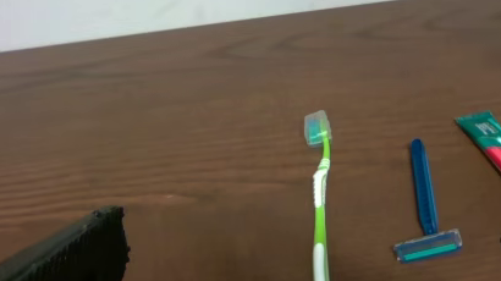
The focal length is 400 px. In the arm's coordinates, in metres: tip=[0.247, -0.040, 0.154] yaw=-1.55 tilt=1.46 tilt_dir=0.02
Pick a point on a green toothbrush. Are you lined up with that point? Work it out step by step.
Green toothbrush: at (317, 121)
Spot straight below the gripper: below the picture
Gap right in the picture: about 0.003 m
Gap up in the picture: about 0.234 m
Picture right, in the arm's axes = (cos(yaw), sin(yaw)) = (cos(-1.55), sin(-1.55)) = (0.021, -1.000)
Picture up, in the arm's axes = (-sin(yaw), cos(yaw)) = (1.000, 0.021)
Move = gap right * picture right + gap up * picture up = 0.003 * (0.021, -1.000) + 0.234 * (1.000, 0.021) = (0.234, 0.002) m
Target = tip + move = (0.247, -0.040) + (0.234, 0.002) = (0.481, -0.038) m
Length of the move = sqrt(0.234^2 + 0.002^2) = 0.234 m
Lined up (within 0.02 m)? 0.234 >= 0.02, so no
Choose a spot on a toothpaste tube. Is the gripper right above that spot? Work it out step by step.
Toothpaste tube: at (479, 125)
Spot straight below the gripper: below the picture
Gap right in the picture: about 0.146 m
Gap up in the picture: about 0.214 m
Picture right, in the arm's axes = (cos(yaw), sin(yaw)) = (cos(-1.55), sin(-1.55)) = (0.021, -1.000)
Picture up, in the arm's axes = (-sin(yaw), cos(yaw)) = (1.000, 0.021)
Move = gap right * picture right + gap up * picture up = 0.146 * (0.021, -1.000) + 0.214 * (1.000, 0.021) = (0.217, -0.142) m
Target = tip + move = (0.247, -0.040) + (0.217, -0.142) = (0.464, -0.182) m
Length of the move = sqrt(0.217^2 + (-0.142)^2) = 0.259 m
Lined up (within 0.02 m)? 0.259 >= 0.02, so no
